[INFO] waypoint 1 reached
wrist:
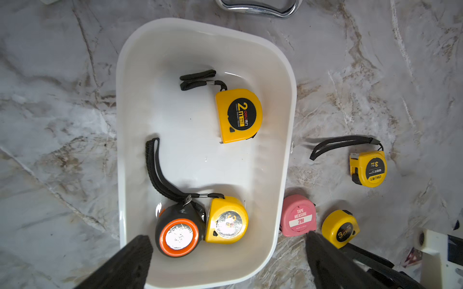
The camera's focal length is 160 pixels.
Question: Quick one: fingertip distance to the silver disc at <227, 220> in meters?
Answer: 0.122

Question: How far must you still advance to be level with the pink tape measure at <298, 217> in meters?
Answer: 0.116

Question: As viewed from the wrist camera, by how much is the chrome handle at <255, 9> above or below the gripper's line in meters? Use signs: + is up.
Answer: 0.141

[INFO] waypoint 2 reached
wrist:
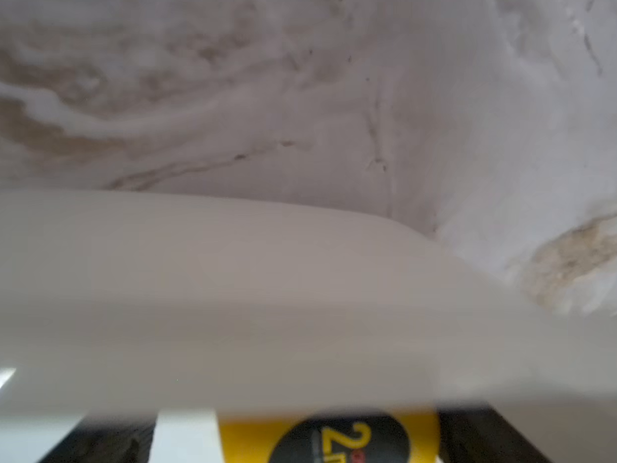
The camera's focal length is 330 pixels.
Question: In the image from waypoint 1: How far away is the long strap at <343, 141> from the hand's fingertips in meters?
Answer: 0.265

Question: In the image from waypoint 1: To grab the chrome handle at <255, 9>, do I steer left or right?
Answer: right

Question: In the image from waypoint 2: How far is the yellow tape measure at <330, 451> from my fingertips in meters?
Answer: 0.024

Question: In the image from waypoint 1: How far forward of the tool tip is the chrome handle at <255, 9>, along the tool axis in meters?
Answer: 0.185

